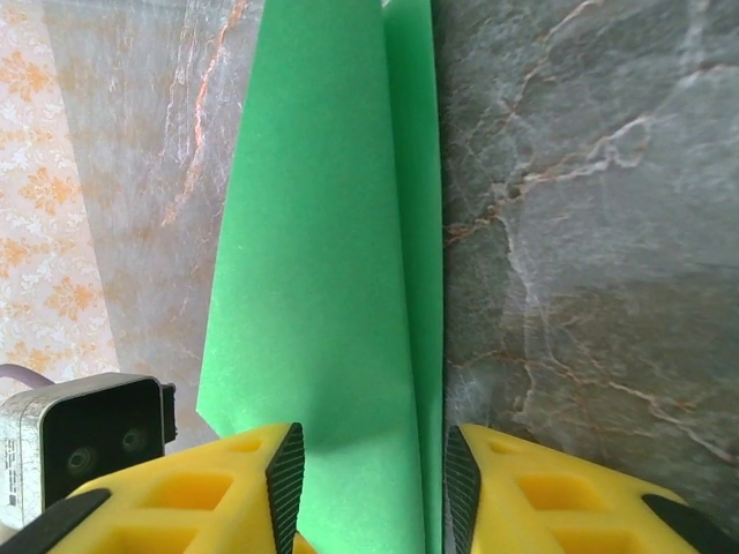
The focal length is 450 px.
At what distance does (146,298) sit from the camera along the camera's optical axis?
351 mm

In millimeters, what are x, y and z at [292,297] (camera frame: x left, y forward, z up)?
(17, 93, -5)

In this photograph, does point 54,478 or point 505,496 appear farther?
point 54,478

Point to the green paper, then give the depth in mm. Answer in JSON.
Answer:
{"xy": [335, 232], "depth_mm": 89}

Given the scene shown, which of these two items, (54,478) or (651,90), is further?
(54,478)

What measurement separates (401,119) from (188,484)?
7.3cm

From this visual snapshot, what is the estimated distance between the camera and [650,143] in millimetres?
60

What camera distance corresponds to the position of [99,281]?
0.60 m

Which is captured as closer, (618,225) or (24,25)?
(618,225)

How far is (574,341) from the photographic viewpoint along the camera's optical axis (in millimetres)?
74

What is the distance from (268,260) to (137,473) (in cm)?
4.4

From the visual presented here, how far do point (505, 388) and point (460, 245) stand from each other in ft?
0.10

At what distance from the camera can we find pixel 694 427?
6.2 cm

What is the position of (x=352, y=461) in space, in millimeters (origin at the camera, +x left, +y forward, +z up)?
(5, 100, -42)

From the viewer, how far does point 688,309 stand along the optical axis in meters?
0.06

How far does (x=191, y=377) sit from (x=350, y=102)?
9.84 inches

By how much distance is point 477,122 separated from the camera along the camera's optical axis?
81 millimetres

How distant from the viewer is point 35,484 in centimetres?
13.5
